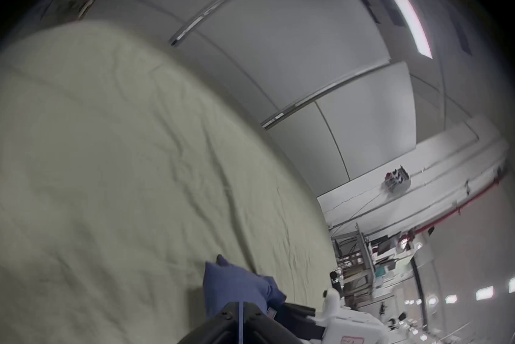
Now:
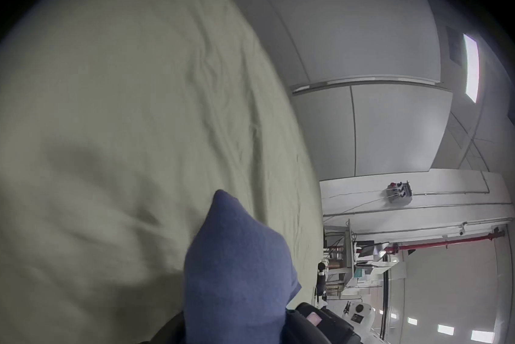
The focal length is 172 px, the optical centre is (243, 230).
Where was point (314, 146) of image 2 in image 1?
[303, 167]
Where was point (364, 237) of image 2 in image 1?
[377, 235]
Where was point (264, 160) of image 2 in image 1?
[240, 208]
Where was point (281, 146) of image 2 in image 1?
[257, 188]
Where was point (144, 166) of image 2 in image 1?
[166, 239]
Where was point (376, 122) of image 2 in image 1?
[350, 123]
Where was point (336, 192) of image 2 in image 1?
[338, 201]
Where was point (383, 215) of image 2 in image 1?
[388, 207]
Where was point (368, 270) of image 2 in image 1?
[391, 265]
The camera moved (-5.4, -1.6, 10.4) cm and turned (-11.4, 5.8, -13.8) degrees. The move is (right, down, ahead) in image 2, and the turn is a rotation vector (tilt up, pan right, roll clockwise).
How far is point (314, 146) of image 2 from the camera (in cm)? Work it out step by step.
Same point in image 1: (303, 167)
Lens distortion: too large to triangulate
Estimated depth ≈ 148.8 cm
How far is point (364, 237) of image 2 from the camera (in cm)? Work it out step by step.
Same point in image 1: (377, 235)
Lens distortion: too large to triangulate
Estimated depth ≈ 219.1 cm
